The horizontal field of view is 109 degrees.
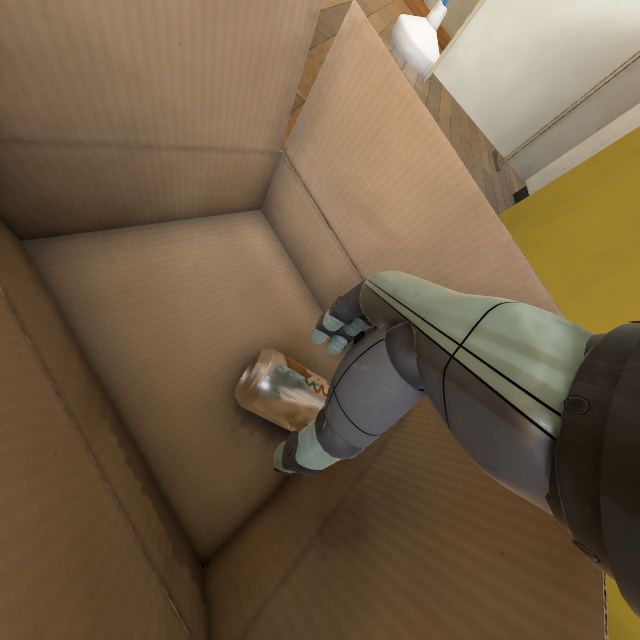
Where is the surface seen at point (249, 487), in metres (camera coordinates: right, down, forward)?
(-0.073, 0.173, 0.232)

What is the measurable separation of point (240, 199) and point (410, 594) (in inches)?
15.72

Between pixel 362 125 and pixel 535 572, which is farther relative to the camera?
pixel 362 125

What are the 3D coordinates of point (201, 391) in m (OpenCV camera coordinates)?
(-0.126, 0.076, 0.239)

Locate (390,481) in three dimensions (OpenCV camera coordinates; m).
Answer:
(0.054, 0.124, 0.173)

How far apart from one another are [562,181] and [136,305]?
984 mm

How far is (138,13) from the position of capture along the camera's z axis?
0.14 metres

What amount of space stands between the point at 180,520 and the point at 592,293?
0.72m

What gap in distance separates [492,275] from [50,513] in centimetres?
28.4

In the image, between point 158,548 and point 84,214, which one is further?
point 84,214

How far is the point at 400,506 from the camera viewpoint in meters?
0.15

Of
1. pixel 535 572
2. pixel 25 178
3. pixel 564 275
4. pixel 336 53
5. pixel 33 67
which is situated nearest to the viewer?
pixel 535 572

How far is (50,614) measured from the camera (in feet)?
0.20

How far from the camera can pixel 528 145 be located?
50.27 inches

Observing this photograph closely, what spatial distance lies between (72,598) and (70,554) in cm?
1.3

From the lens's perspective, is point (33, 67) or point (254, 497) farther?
point (254, 497)

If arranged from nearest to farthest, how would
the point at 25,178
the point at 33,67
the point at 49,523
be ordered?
1. the point at 49,523
2. the point at 33,67
3. the point at 25,178

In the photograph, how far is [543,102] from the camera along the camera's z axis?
1.14 metres

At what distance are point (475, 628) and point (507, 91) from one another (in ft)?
6.21

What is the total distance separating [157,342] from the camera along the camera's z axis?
0.23m

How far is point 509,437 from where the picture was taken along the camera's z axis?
0.05 m

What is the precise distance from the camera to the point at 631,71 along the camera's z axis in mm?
997

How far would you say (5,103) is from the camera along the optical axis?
0.450ft
